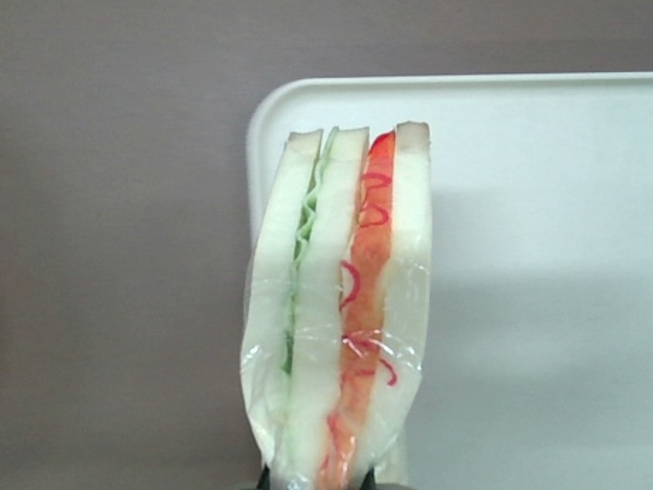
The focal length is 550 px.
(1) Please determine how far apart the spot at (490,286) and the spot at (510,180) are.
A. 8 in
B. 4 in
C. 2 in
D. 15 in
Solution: C
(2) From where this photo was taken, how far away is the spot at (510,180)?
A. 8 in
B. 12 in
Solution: B
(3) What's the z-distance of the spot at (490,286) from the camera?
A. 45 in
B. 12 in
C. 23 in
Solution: B
